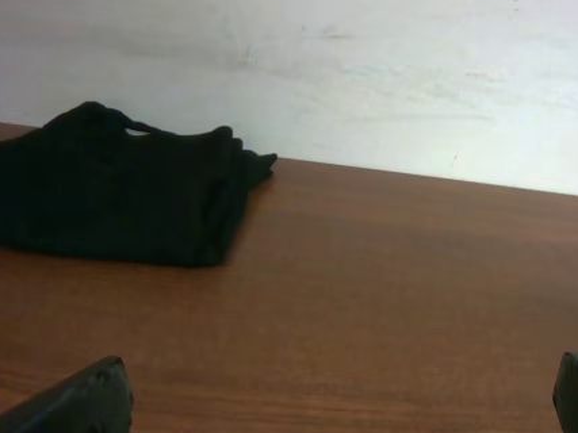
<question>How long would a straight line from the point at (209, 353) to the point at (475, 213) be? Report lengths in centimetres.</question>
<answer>37 cm</answer>
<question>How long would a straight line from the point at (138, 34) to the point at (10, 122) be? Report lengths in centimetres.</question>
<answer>25 cm</answer>
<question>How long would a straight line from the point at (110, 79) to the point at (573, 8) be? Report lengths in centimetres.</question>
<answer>60 cm</answer>
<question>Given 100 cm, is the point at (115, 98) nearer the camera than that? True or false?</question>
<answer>True</answer>
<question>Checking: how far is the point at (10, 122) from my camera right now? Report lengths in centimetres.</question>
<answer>69 cm</answer>
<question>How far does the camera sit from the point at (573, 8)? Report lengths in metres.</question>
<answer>0.48 m</answer>
